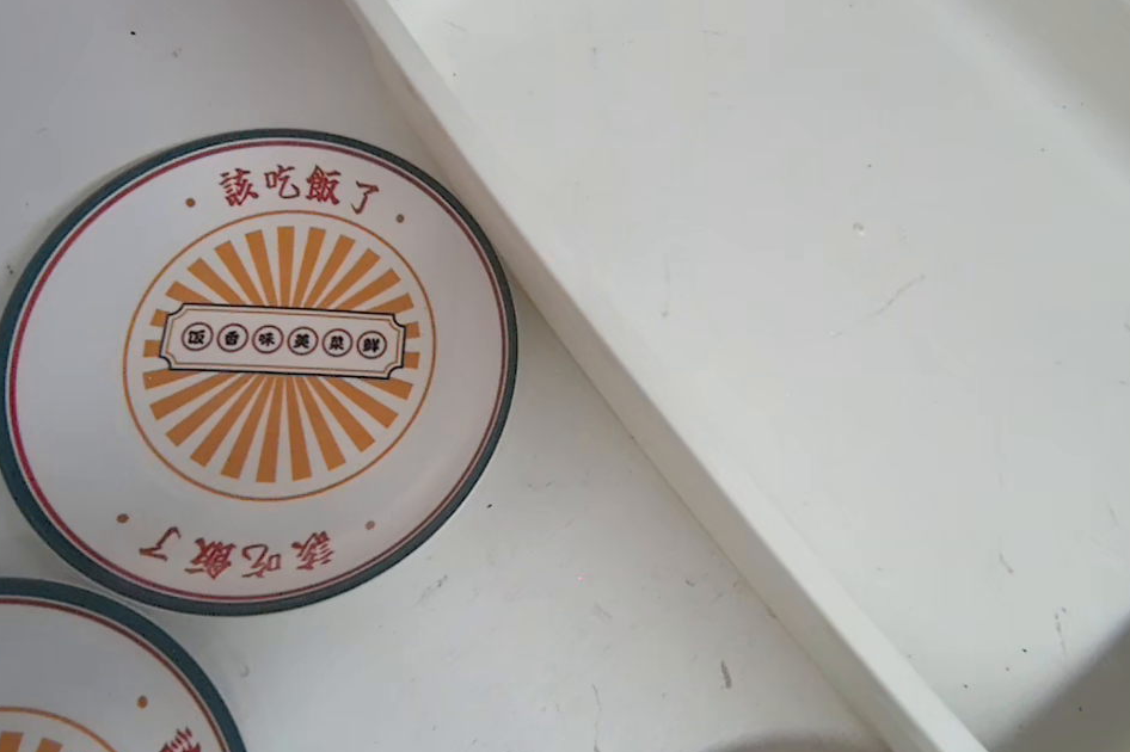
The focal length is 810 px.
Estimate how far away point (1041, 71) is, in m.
0.400
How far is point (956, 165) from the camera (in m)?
0.379
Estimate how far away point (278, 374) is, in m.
0.302
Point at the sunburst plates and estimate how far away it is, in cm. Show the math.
Pixel: (253, 368)
Endpoints: (253, 133), (253, 611)
Size in the image = 611 - 133 = 478 px
Real size ~ 17.8 cm
Depth = focal length * real size / size in the image = 810 * 17.8 / 478 = 30.2 cm
